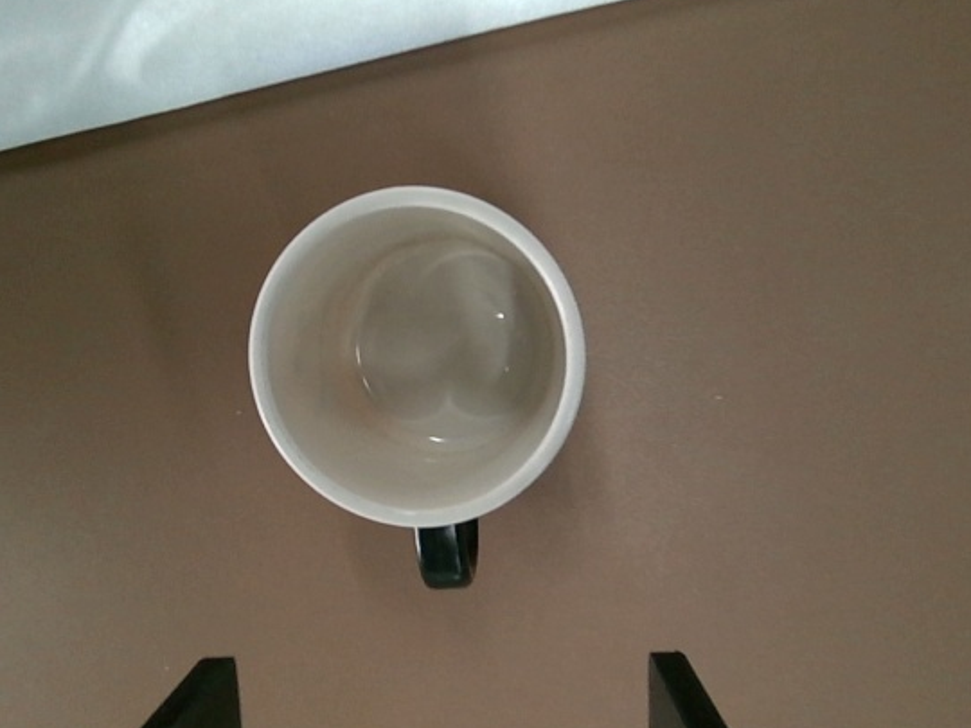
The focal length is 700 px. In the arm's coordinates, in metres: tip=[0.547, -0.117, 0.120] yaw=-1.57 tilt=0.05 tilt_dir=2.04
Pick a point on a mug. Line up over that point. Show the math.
Mug: at (418, 337)
Going straight down, the gripper lands at: (466, 564)
Gap right in the image: about -0.023 m
Gap up in the image: about 0.072 m
Image right, in the arm's axes = (cos(yaw), sin(yaw)) = (cos(-1.57), sin(-1.57)) = (0.001, -1.000)
Image up, in the arm's axes = (-sin(yaw), cos(yaw)) = (1.000, 0.001)
Move = gap right * image right + gap up * image up = -0.023 * (0.001, -1.000) + 0.072 * (1.000, 0.001) = (0.072, 0.023) m
New position = tip + move = (0.547, -0.117) + (0.072, 0.023) = (0.619, -0.094) m
Distance to move = sqrt(0.072^2 + 0.023^2) = 0.076 m
Already lined up (within 0.02 m)? 0.076 >= 0.02, so no
